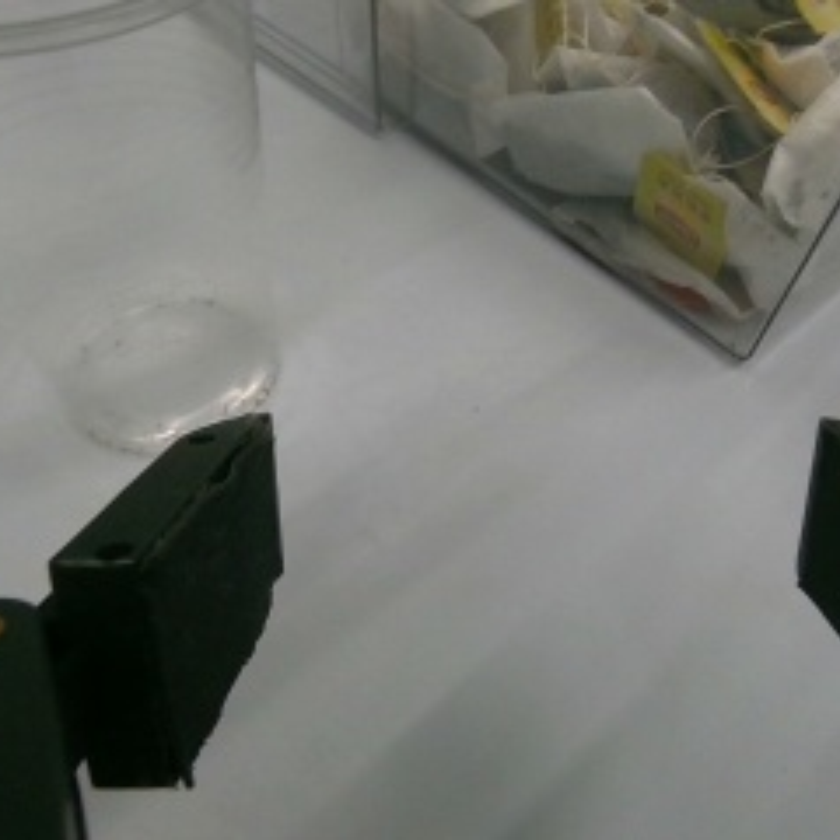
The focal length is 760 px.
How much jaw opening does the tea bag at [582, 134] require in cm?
2.5 cm

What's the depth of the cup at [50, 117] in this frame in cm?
9.4 cm

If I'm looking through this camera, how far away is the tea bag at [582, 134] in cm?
18.6 cm

